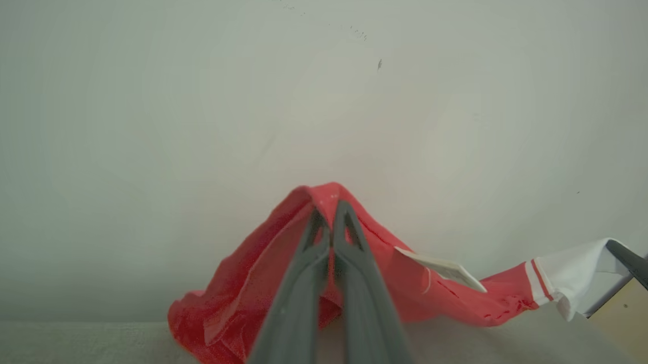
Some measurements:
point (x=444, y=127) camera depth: 33.0 cm
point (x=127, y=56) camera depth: 20.4 cm
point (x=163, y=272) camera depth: 30.6 cm
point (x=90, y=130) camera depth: 22.0 cm
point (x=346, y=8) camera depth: 23.5 cm
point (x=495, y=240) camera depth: 49.1 cm
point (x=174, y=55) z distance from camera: 21.4 cm
